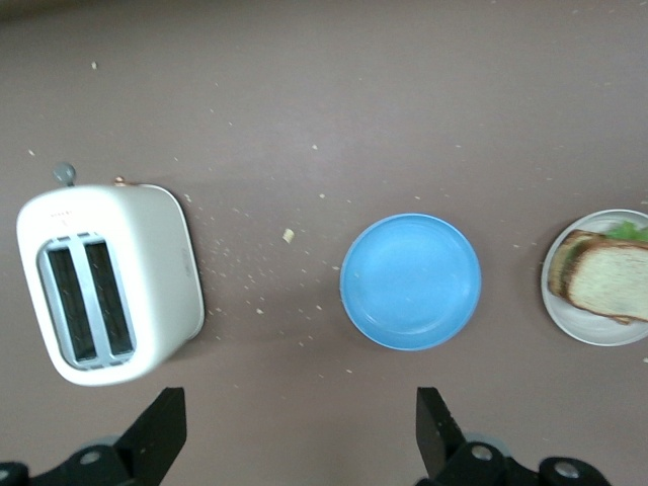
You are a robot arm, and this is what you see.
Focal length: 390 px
the plate at pixel <569, 317> z distance from camera: 58 cm
the sandwich distance to camera: 53 cm
